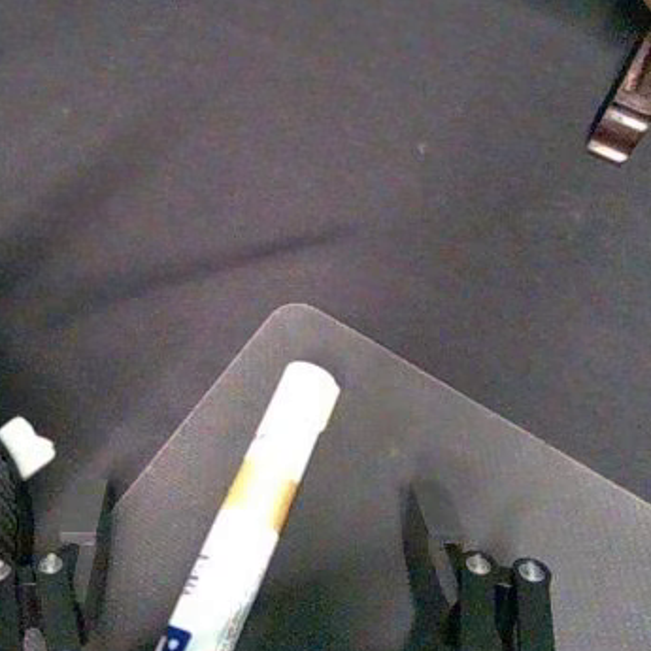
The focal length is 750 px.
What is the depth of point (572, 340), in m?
0.210
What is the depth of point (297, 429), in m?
0.187
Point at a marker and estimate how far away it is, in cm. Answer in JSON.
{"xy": [259, 502], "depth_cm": 17.6}
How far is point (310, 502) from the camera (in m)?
0.184
